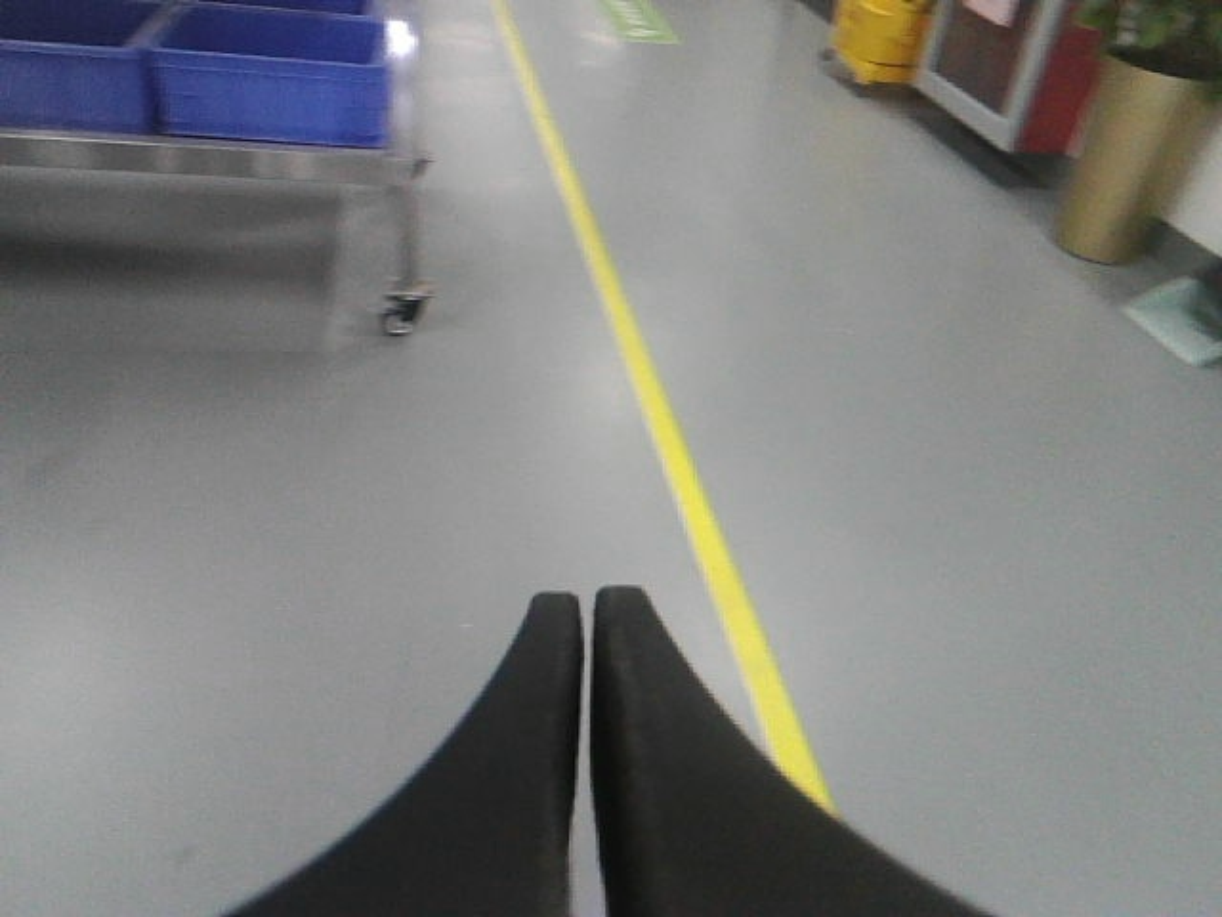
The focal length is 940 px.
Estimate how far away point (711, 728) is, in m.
0.087
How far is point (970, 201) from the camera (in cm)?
300.7
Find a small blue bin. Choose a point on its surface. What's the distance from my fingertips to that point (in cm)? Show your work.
Where the fingertips would meet: at (590, 652), depth ≈ 12.0 cm
Small blue bin: at (239, 71), depth ≈ 174.6 cm
Ahead = object depth - fingertip depth = 174.6 - 12.0 = 162.6 cm
Right of the fingertips ≈ -64.2 cm
Down from the fingertips ≈ -66.6 cm
Total distance = sqrt(ahead^2 + right^2 + down^2) = sqrt(162.6^2 + (-64.2)^2 + (-66.6)^2) = 187.1 cm
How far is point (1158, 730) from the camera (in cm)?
137.1
